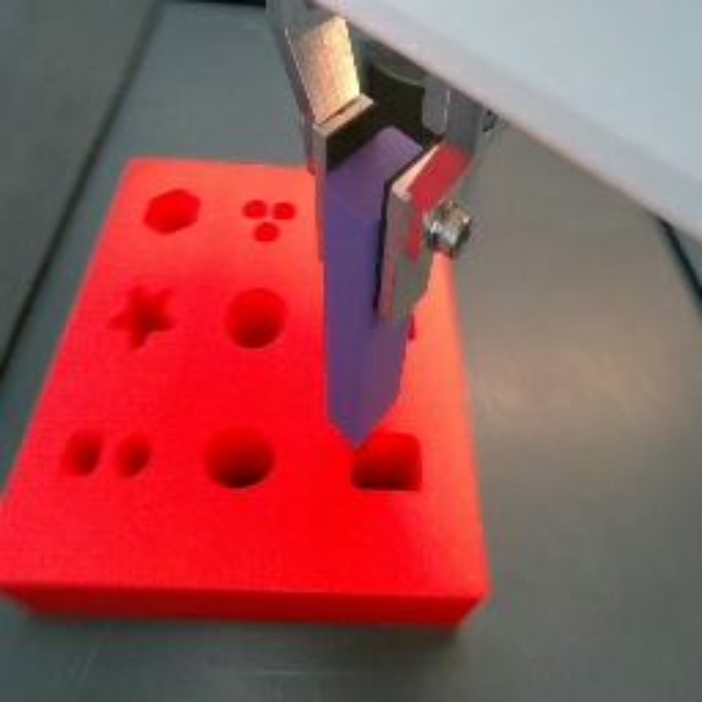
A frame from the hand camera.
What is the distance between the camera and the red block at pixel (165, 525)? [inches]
7.9 inches
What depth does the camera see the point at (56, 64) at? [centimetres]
43.1 centimetres
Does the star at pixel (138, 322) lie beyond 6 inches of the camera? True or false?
True
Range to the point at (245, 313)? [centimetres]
27.6 centimetres
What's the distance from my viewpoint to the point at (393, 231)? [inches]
4.5 inches
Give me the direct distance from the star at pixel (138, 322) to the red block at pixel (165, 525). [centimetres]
10.9 centimetres
